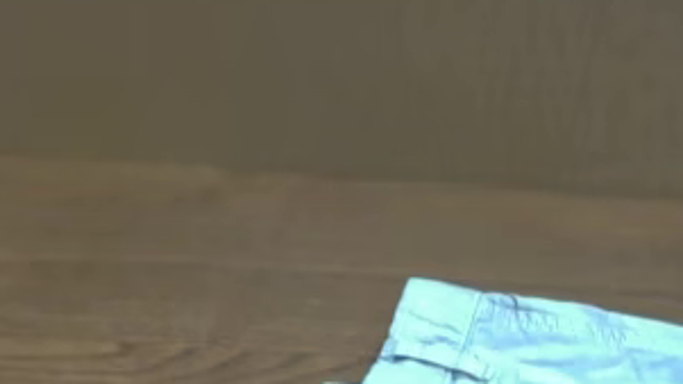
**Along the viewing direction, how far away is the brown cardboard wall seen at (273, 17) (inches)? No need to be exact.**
22 inches

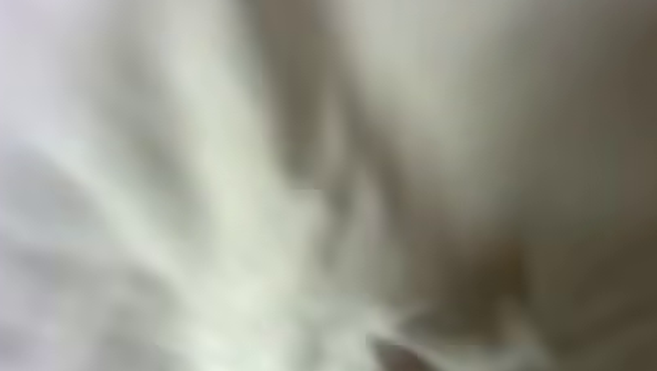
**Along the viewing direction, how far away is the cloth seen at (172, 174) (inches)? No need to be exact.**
5 inches

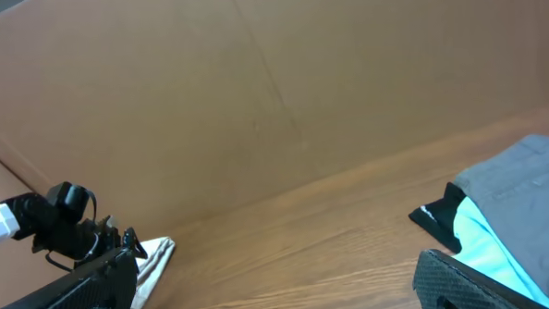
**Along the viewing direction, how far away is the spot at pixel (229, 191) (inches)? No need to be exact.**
38 inches

